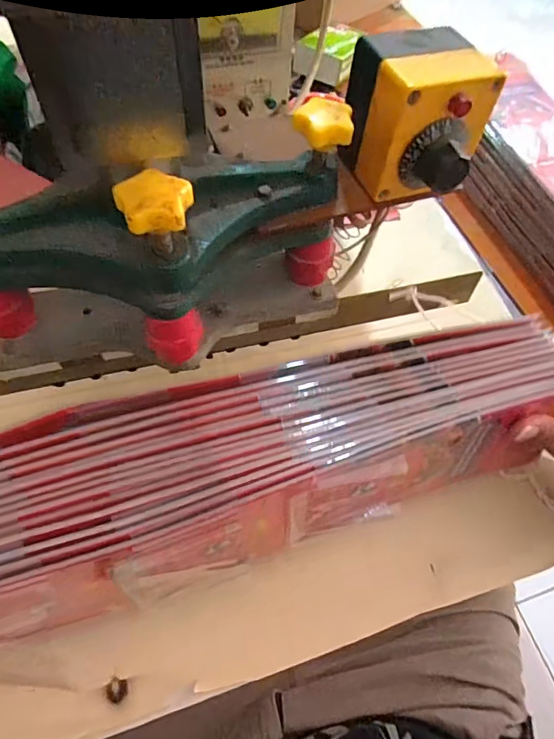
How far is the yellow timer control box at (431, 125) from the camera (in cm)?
28.9
